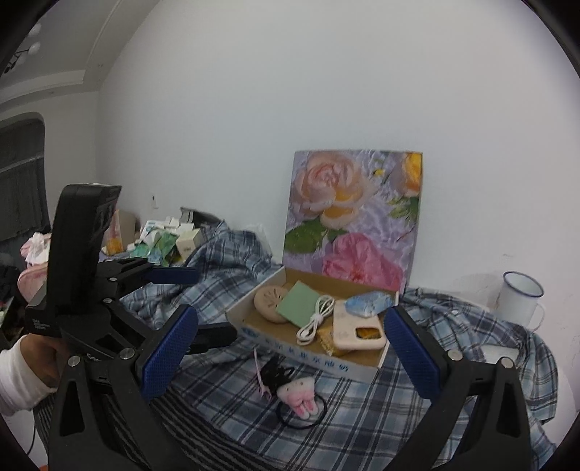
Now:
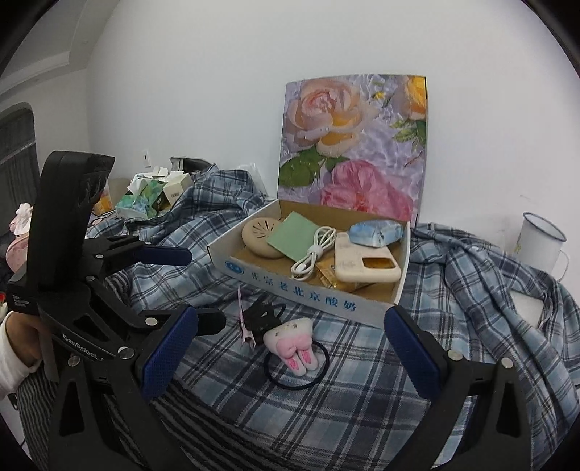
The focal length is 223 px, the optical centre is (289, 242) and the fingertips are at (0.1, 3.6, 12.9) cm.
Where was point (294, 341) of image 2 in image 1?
[301, 395]
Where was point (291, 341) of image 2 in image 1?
[299, 395]
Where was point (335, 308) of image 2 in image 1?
[332, 368]
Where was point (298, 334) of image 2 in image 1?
[304, 389]
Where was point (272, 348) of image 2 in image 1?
[284, 399]
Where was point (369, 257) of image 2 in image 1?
[361, 327]
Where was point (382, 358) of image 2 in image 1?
[367, 406]
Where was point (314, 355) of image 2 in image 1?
[315, 404]
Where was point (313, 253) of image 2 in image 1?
[315, 320]
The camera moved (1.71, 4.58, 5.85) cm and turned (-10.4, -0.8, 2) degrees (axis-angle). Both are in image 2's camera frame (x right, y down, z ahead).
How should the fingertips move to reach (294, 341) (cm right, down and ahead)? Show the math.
Same point in image 1: (301, 395)
Lens distortion: too large to triangulate
Depth ≈ 16.8 cm
Right of the camera ≈ 0.4 cm
Down from the camera ≈ 8.0 cm
Offset = (right, down, depth) - fingertips = (0.4, 8.0, 16.8) - (0.1, 3.6, 12.9) = (0.3, 4.4, 3.9) cm
Between the fingers? no
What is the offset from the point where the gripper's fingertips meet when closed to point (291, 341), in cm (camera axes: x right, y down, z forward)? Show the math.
Same point in image 1: (299, 395)
Lens distortion: too large to triangulate
Depth ≈ 16.8 cm
Right of the camera ≈ 0.2 cm
Down from the camera ≈ 8.0 cm
Offset = (right, down, depth) - fingertips = (0.2, 8.0, 16.8) - (0.1, 3.6, 12.9) = (0.1, 4.4, 3.9) cm
Between the fingers? no
